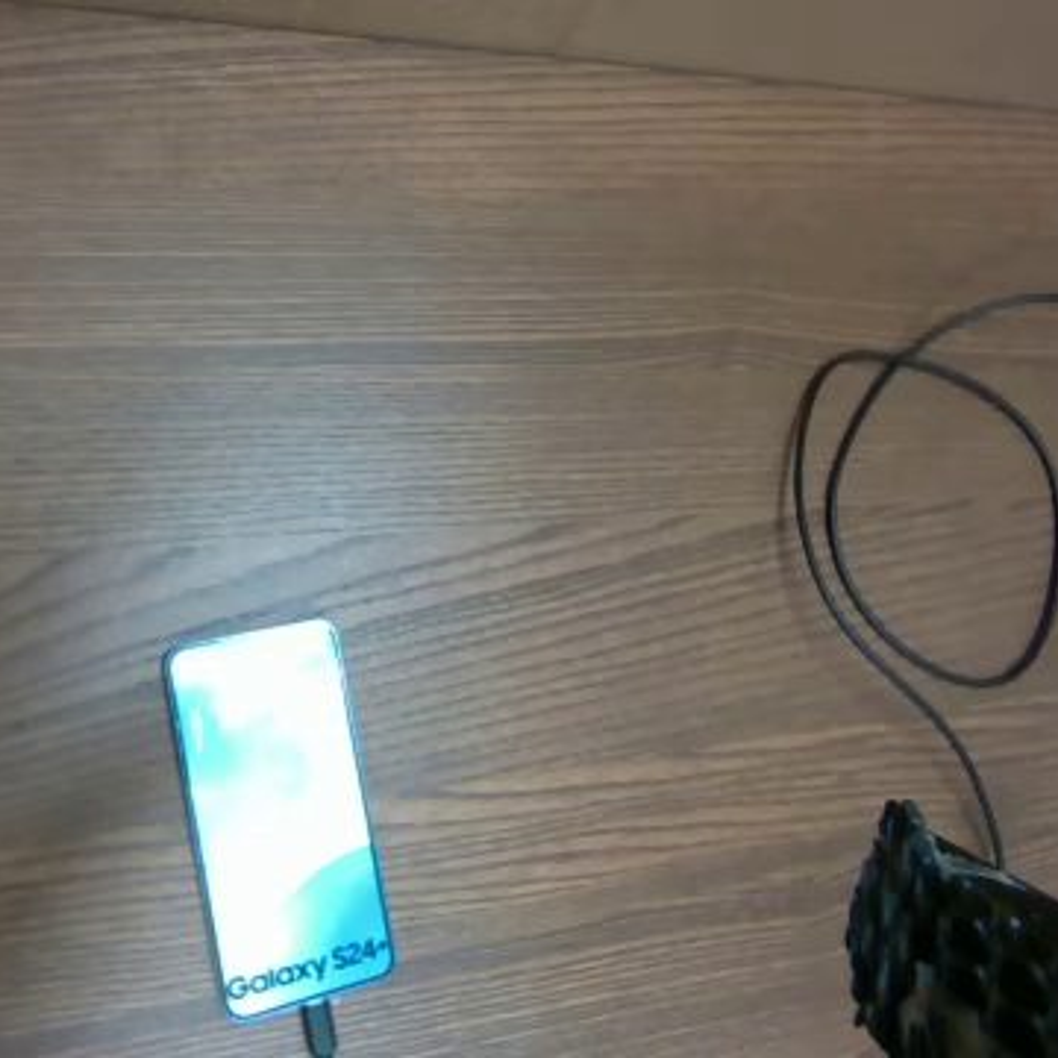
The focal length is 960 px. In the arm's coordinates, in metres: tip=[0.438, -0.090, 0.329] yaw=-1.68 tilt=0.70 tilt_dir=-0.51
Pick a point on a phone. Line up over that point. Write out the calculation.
Phone: at (254, 686)
Going straight down, the gripper lands at: (166, 734)
Gap right in the picture ≈ 0.036 m
Gap up in the picture ≈ 0.022 m
Picture right, in the arm's axes = (cos(yaw), sin(yaw)) = (cos(-1.68), sin(-1.68)) = (-0.109, -0.994)
Picture up, in the arm's axes = (-sin(yaw), cos(yaw)) = (0.994, -0.109)
Move = gap right × picture right + gap up × picture up = 0.036 × (-0.109, -0.994) + 0.022 × (0.994, -0.109) = (0.018, -0.038) m
Target = tip + move = (0.438, -0.090) + (0.018, -0.038) = (0.456, -0.128) m
Length of the move = √(0.018² + (-0.038)²) = 0.042 m
Lined up already (within 0.02 m)? 0.042 ≥ 0.02, so no
